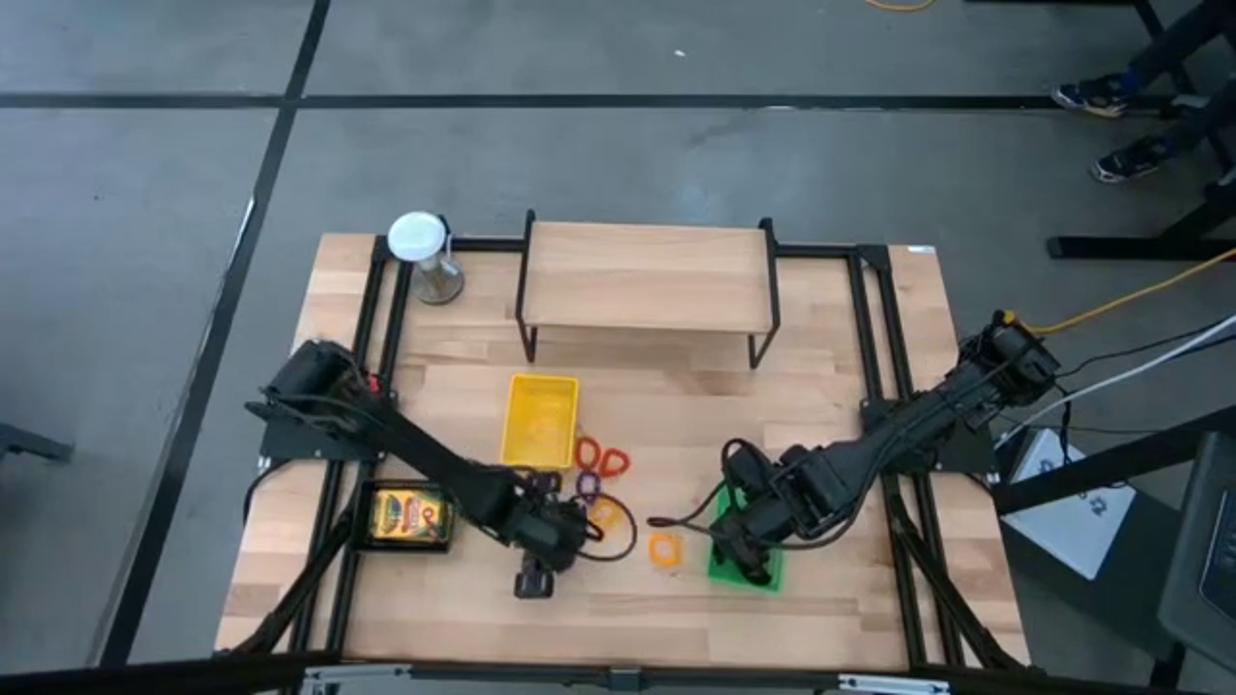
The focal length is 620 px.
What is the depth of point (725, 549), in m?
0.805
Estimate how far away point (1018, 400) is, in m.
0.661
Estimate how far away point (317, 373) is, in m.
0.681
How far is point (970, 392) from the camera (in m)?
0.637
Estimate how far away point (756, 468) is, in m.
0.818
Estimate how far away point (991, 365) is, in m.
0.692
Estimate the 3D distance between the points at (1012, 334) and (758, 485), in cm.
34.3
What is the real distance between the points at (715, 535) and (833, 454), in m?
0.214
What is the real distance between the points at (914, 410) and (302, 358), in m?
0.668
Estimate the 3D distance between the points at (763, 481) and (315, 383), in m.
0.558
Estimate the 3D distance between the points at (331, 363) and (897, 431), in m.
0.626
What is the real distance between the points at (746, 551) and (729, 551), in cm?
9.1
